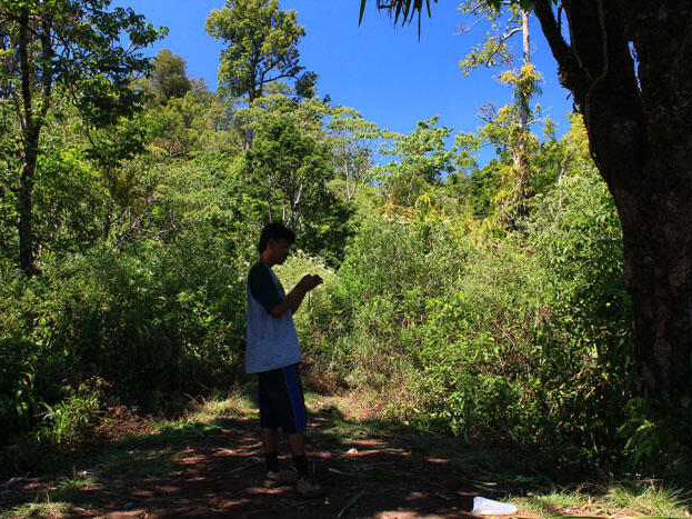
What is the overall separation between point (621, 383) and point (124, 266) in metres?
5.67

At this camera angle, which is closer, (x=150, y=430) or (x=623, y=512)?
(x=623, y=512)

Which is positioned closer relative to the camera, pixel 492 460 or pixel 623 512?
pixel 623 512

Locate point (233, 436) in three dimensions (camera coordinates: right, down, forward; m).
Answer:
(-1.14, 1.80, 4.98)

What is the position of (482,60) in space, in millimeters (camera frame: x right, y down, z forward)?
(4771, -6952, 17242)

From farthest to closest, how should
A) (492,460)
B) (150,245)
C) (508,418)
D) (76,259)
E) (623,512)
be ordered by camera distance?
(150,245) > (76,259) > (508,418) > (492,460) > (623,512)

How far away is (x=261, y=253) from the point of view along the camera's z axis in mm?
3402

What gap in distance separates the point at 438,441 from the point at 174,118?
3167 cm

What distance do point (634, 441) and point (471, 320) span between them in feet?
7.35

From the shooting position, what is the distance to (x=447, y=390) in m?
5.62

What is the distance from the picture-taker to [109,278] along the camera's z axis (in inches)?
238

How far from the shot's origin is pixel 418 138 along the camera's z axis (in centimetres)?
2374

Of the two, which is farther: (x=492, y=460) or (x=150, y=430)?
(x=150, y=430)

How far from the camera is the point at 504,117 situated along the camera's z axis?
58.6 ft

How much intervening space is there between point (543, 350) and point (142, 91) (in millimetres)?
7178

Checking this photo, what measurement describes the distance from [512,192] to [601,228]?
11652 mm

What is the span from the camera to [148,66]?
7.94m

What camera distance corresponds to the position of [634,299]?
3149 mm

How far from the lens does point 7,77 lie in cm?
714

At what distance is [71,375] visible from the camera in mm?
5088

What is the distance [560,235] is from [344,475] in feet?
10.1

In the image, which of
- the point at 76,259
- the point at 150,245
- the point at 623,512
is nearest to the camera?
the point at 623,512

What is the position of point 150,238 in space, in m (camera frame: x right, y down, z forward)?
(-4.33, -0.47, 10.79)
